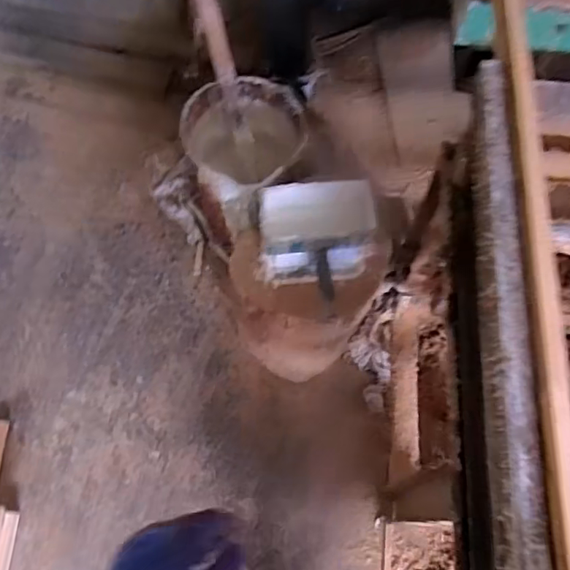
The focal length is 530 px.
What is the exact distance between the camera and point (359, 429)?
1.329 meters

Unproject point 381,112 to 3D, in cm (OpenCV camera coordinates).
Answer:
(33.7, -59.3, 186.2)

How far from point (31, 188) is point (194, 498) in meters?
1.115

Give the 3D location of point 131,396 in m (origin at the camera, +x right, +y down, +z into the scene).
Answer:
(-0.405, 0.297, 1.379)

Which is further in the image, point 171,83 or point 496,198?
point 171,83

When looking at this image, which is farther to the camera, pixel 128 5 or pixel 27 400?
pixel 128 5

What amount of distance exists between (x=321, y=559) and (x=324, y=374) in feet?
1.477

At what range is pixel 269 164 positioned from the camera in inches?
54.85

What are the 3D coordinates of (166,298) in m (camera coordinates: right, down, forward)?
(-0.338, 0.041, 1.504)

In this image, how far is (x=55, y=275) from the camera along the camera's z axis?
1565 mm

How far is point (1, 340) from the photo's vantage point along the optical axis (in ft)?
4.760

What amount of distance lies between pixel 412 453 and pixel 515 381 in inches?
25.27

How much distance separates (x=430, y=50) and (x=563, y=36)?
3.225 feet

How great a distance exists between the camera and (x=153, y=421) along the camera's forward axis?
135.5 cm

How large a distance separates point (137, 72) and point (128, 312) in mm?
966

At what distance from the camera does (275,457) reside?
1.330 meters

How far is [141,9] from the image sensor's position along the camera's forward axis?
2.098 meters

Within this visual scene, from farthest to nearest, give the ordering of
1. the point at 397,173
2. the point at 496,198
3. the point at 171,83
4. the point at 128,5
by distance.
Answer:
the point at 128,5 > the point at 171,83 > the point at 397,173 > the point at 496,198

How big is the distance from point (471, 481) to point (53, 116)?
1.822 meters

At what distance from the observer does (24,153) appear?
1787mm

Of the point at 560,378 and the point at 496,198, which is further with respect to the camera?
the point at 496,198

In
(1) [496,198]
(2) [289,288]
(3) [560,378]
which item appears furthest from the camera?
(2) [289,288]

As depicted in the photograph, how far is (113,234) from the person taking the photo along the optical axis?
161.1 cm
